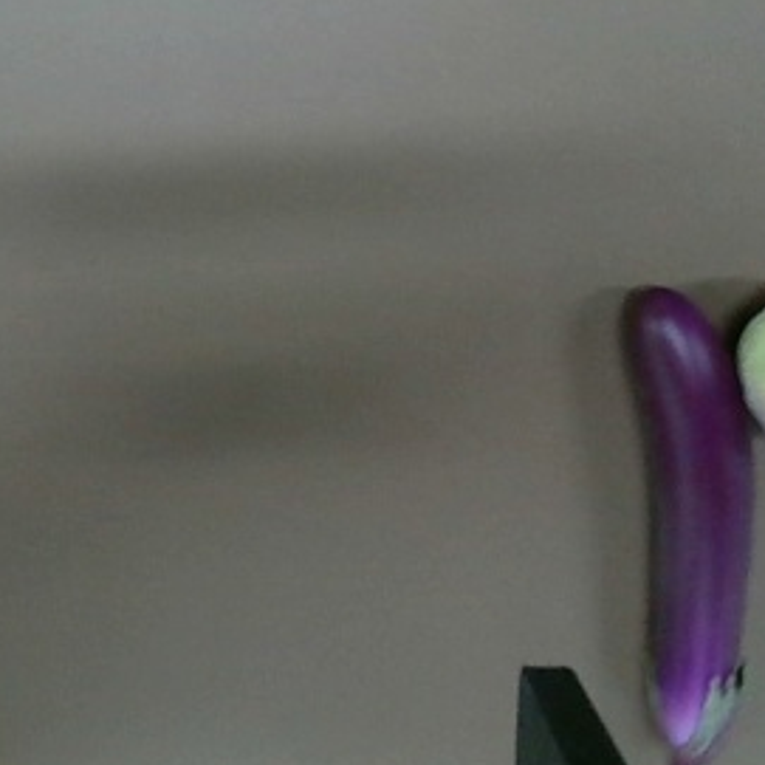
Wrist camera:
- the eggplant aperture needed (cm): 4
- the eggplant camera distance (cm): 44
